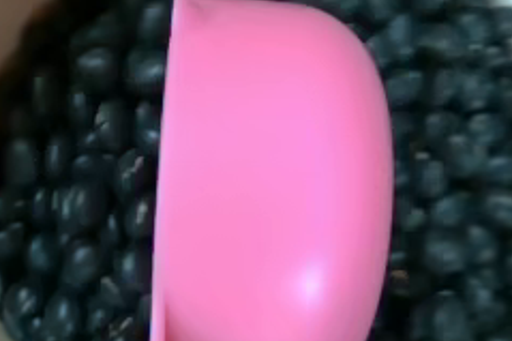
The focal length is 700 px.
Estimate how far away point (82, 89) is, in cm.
14.6
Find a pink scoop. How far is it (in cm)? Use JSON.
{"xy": [277, 140], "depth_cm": 10.6}
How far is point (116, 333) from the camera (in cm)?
15.5
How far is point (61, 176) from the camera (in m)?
0.148
